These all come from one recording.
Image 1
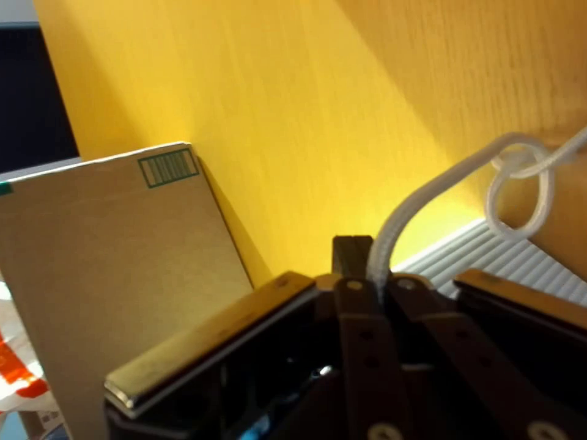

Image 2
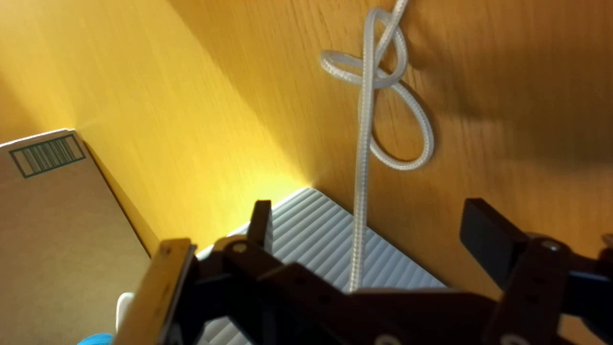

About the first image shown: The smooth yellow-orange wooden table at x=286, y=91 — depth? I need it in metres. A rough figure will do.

0.47 m.

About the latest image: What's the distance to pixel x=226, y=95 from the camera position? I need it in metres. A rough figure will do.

0.32 m.

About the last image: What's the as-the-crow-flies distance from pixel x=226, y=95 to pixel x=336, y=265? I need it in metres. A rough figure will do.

0.18 m.

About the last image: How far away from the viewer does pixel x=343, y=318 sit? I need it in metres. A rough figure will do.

0.08 m.

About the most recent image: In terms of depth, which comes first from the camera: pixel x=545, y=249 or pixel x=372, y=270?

Pixel x=545, y=249.

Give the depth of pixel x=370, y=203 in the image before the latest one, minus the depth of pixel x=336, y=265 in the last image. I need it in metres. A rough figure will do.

0.20 m.

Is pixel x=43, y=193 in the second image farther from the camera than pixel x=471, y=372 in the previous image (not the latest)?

Yes.

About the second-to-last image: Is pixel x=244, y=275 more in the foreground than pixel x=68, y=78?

Yes.

